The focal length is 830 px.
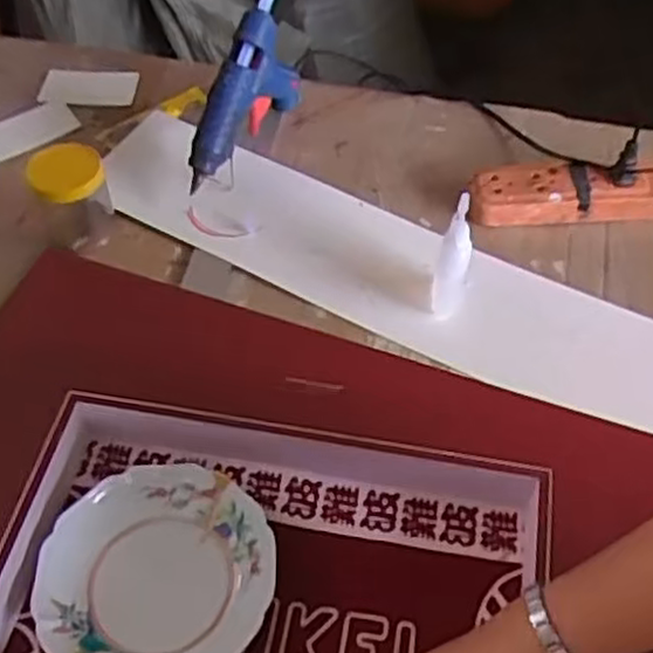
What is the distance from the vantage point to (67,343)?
60.5 cm

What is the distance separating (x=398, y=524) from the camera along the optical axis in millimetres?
574

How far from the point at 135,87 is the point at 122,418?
0.437m

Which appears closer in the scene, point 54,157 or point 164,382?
point 164,382

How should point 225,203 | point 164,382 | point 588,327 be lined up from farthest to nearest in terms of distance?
1. point 225,203
2. point 588,327
3. point 164,382

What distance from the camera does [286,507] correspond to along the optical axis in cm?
58.1

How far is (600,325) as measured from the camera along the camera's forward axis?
683 millimetres

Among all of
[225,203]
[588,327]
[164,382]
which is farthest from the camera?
[225,203]

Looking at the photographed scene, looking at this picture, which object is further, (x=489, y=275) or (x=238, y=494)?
(x=489, y=275)

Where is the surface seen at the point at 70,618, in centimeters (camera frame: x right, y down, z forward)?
(-15.8, 18.1, 51.9)

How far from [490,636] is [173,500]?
0.240m

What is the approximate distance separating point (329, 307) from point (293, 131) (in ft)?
0.775

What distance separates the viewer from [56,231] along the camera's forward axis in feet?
2.483

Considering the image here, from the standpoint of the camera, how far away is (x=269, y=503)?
0.585 m

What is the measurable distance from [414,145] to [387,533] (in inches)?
16.38

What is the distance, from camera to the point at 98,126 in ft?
2.773

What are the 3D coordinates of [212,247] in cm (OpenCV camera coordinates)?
(-10.1, -7.0, 74.0)

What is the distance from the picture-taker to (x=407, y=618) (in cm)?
53.5

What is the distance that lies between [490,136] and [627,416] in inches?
13.46

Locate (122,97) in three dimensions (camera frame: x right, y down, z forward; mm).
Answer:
(-216, -242, 883)

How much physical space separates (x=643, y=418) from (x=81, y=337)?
42.3 cm

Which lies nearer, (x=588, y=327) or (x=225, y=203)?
(x=588, y=327)

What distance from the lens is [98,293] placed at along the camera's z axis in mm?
660
